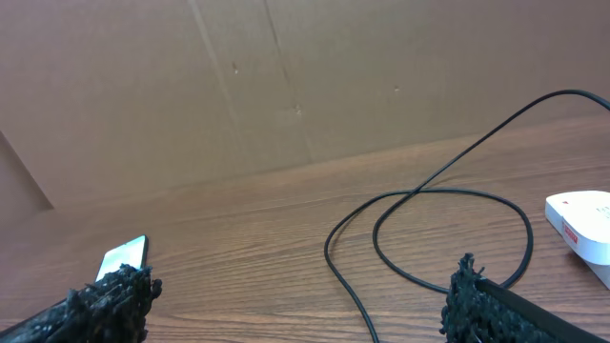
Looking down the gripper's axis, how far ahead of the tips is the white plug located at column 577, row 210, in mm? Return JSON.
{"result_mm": 182}

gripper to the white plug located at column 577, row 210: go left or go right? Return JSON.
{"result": "right"}

